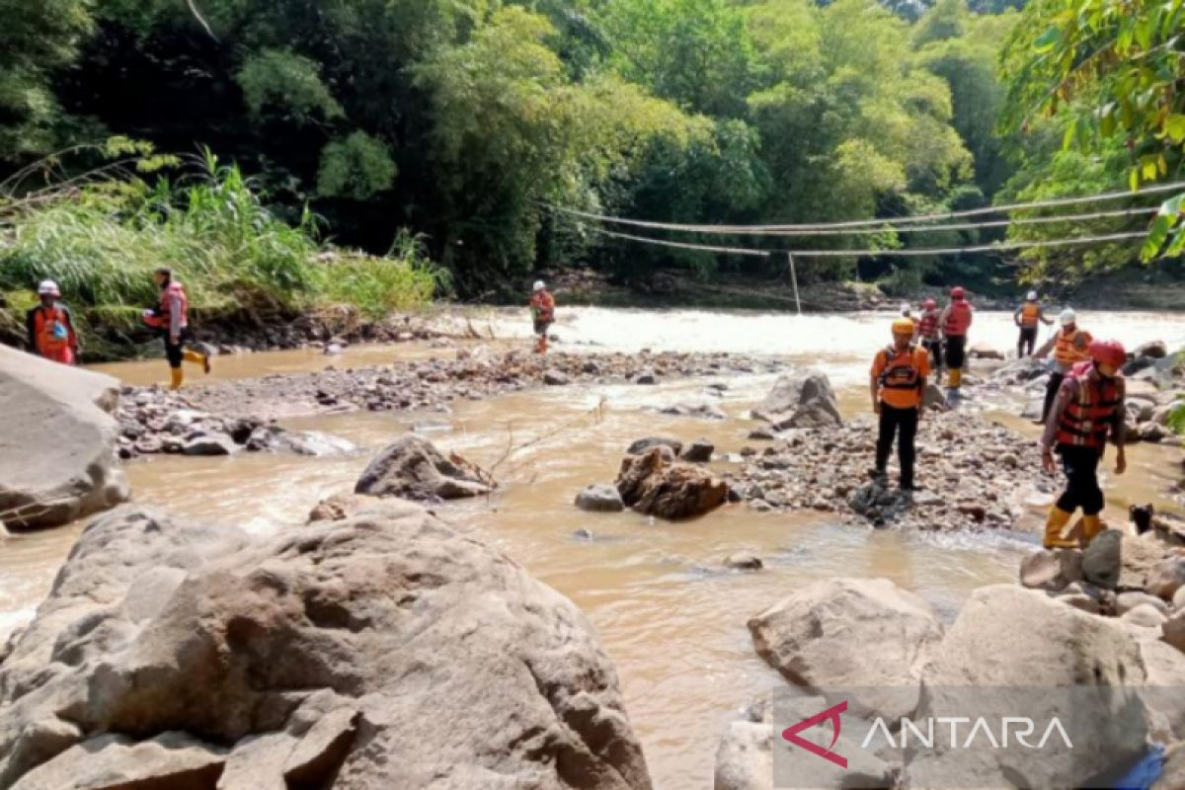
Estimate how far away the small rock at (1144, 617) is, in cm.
390.2
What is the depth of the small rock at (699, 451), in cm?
797.3
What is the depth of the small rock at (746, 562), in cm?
532.8
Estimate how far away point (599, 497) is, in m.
6.547
